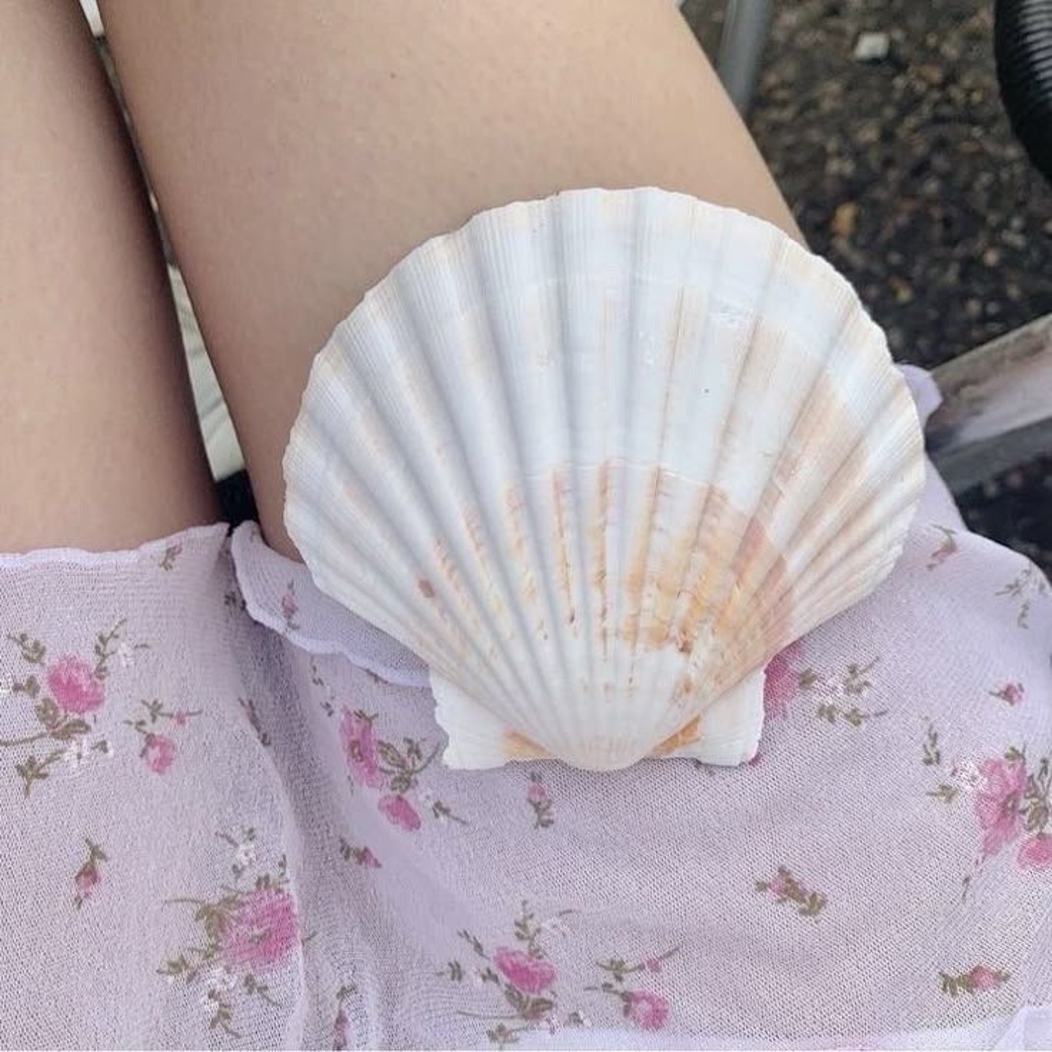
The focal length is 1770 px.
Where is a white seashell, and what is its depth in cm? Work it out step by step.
Position in the image: (602, 472)
Edges: (298, 541), (911, 403)
Size in pixels = sqrt((911 - 298)^2 + (541 - 403)^2) = 628 px
Physical size ≈ 12.3 cm
Distance from the camera = focal length * physical size / size in pixels = 1770 * 12.3 / 628 = 34.7 cm
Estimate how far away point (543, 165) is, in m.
0.368
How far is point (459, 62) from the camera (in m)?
0.375
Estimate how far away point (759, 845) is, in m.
0.363
